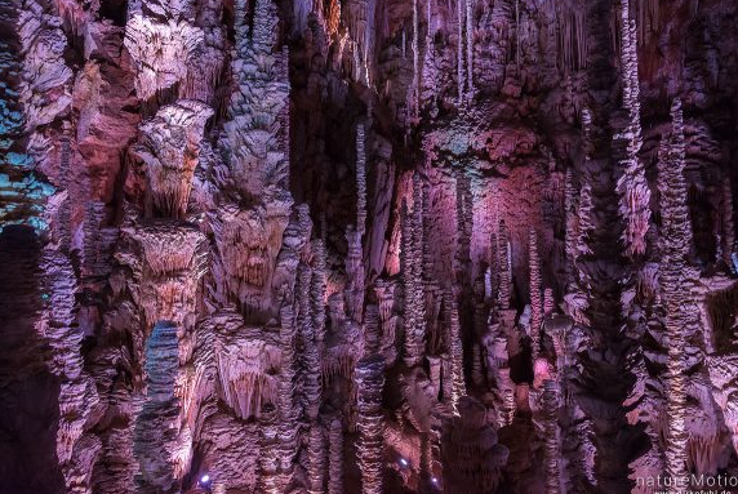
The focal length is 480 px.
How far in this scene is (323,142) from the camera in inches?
558

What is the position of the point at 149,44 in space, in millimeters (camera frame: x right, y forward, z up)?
(-2929, 6389, 2697)

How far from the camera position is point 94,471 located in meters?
7.76

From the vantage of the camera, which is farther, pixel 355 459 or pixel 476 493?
pixel 355 459

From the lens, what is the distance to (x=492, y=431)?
635 cm

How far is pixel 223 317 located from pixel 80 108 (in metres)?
6.25

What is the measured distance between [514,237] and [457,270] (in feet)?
9.06

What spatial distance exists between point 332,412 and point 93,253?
5891 mm

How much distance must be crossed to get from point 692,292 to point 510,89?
10216 millimetres

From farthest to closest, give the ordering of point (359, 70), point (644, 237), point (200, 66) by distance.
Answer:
1. point (359, 70)
2. point (644, 237)
3. point (200, 66)

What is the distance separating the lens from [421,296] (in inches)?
450

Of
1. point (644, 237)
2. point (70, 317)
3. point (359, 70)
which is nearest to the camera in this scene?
point (70, 317)

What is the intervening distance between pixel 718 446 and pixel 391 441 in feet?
21.3

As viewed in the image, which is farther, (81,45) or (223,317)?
(81,45)

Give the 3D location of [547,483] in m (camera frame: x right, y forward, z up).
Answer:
(2.81, 7.67, -3.71)

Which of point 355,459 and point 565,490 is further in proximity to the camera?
point 355,459

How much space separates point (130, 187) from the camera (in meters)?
11.1

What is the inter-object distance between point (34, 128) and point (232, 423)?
529cm

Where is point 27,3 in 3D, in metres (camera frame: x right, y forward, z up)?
(-3.41, 4.78, 2.44)

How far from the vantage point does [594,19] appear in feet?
13.5

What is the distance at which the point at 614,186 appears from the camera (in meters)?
4.08

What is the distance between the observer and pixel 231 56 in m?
9.85

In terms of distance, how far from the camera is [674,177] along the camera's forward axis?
7091 millimetres
